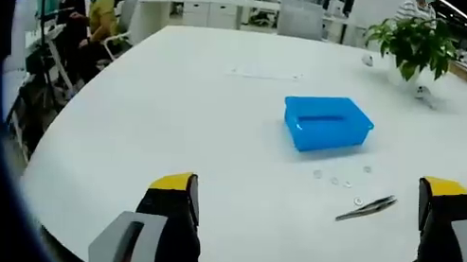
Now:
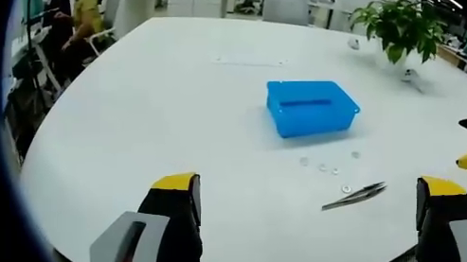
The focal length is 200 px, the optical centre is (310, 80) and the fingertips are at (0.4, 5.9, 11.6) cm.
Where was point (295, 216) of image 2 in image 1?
[308, 226]
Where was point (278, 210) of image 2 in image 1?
[292, 220]
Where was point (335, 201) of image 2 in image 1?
[348, 213]
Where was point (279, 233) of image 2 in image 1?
[293, 242]
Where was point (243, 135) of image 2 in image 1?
[260, 148]
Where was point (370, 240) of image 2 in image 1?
[380, 251]
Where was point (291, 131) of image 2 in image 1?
[307, 144]
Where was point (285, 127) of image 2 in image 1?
[301, 141]
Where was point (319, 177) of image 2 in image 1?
[332, 190]
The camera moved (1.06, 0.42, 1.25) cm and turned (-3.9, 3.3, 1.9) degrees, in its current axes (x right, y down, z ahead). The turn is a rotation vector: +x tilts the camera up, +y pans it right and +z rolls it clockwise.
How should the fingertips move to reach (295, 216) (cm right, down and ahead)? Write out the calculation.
In image 1: (308, 226)
Lens distortion: too large to triangulate
Depth ≈ 22.2 cm
Right of the camera ≈ -2.1 cm
Down from the camera ≈ 18.1 cm
Offset = (right, down, depth) - fingertips = (-2.1, 18.1, 22.2) - (0.4, 5.9, 11.6) = (-2.5, 12.2, 10.6) cm
Between the fingers? no
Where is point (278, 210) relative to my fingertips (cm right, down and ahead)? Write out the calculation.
In image 1: (292, 220)
Lens distortion: too large to triangulate
Depth ≈ 22.4 cm
Right of the camera ≈ -4.4 cm
Down from the camera ≈ 17.4 cm
Offset = (right, down, depth) - fingertips = (-4.4, 17.4, 22.4) - (0.4, 5.9, 11.6) = (-4.8, 11.5, 10.8) cm
Between the fingers? no
